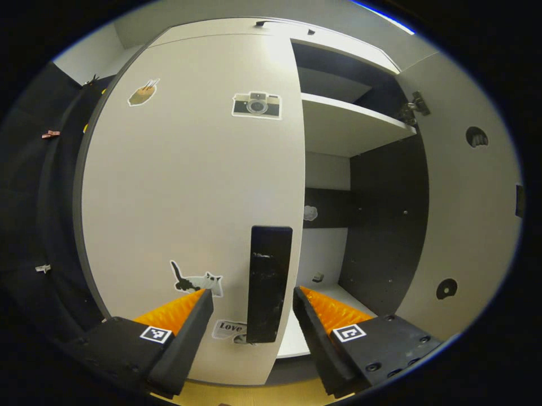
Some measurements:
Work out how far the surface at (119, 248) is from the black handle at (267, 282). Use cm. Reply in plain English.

Approximately 16.3 centimetres.

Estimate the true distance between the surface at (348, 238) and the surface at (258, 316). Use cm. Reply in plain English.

Estimated: 43.0 centimetres.

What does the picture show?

A fisheye view of a gripper with orange fingers in front of a partly open white cabinet decorated with stickers.

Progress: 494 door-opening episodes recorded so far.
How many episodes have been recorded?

494 episodes

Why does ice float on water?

Ice floats because it is less dense than liquid water.

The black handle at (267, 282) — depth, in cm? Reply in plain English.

Estimated at 12.8 centimetres.

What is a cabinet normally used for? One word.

Storage

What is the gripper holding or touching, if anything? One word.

Handle

